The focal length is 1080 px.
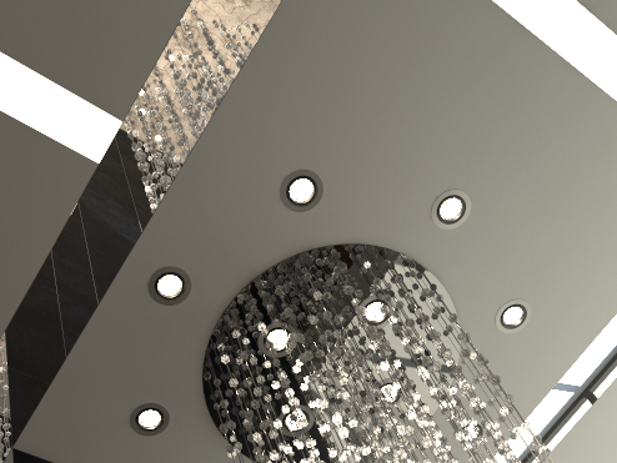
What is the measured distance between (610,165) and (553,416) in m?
1.40

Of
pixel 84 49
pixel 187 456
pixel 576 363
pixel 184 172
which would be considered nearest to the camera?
pixel 84 49

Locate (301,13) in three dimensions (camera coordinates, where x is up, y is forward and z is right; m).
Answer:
(0.81, 4.55, -0.02)

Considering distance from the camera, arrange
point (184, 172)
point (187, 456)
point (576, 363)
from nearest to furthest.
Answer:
point (184, 172), point (187, 456), point (576, 363)

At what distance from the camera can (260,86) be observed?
4.63 metres

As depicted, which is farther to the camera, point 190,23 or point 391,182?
point 391,182

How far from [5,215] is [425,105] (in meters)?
1.81

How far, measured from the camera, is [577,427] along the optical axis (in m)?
5.86

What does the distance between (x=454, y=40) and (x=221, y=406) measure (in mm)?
1817

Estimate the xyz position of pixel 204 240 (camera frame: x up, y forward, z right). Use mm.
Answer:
(-47, 4850, -454)

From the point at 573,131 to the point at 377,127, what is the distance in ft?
3.03

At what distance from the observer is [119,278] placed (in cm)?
483

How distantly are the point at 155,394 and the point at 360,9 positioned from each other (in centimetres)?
193

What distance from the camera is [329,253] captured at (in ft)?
16.5

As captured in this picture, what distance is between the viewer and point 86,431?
5112 millimetres

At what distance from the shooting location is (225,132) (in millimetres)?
4675

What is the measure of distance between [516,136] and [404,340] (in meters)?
1.02

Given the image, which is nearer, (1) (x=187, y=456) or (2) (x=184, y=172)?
(2) (x=184, y=172)

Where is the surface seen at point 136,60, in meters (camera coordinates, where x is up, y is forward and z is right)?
(0.63, 4.47, -0.66)

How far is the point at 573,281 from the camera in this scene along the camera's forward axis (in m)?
5.42

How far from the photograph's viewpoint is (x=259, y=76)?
461cm

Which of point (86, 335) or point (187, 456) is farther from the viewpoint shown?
point (187, 456)

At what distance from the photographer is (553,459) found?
5924 mm
